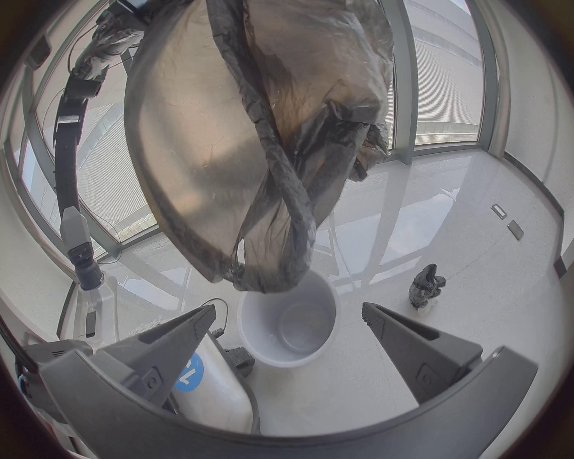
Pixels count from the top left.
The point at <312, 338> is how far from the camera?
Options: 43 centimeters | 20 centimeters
43 centimeters
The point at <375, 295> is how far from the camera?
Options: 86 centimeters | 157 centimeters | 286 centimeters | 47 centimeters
47 centimeters
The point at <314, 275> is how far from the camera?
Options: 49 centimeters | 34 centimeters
34 centimeters
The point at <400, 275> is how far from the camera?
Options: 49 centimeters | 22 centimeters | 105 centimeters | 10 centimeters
49 centimeters
